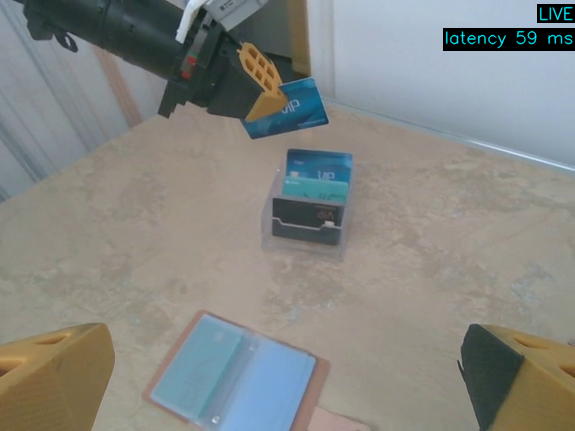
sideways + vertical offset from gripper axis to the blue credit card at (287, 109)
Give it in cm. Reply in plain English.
Needs 0 centimeters to the left and 1 centimeter up to point at the blue credit card at (287, 109).
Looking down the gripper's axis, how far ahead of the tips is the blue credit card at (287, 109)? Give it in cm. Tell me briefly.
Estimated 27 centimeters.
